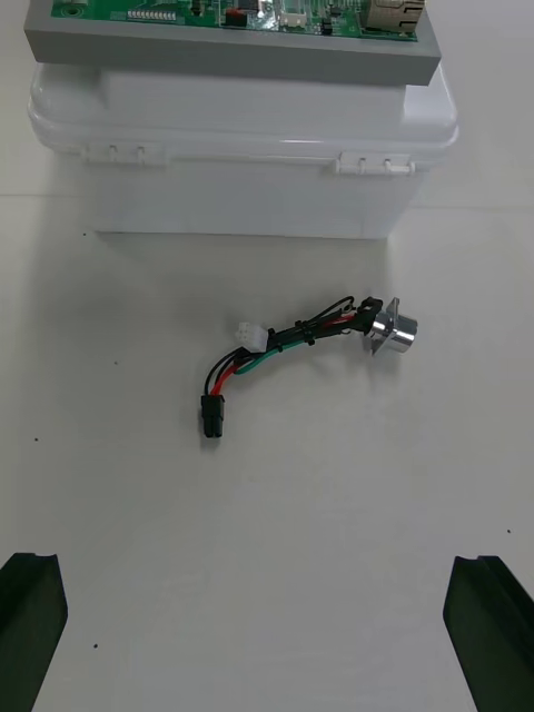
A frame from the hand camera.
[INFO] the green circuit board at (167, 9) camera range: 203mm
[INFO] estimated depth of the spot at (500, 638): 79mm
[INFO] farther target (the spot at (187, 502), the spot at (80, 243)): the spot at (80, 243)
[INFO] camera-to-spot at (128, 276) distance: 326mm
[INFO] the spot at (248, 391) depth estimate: 302mm
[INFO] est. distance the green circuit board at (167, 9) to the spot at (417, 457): 291mm
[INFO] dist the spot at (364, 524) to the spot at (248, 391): 114mm
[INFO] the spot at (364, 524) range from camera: 275mm
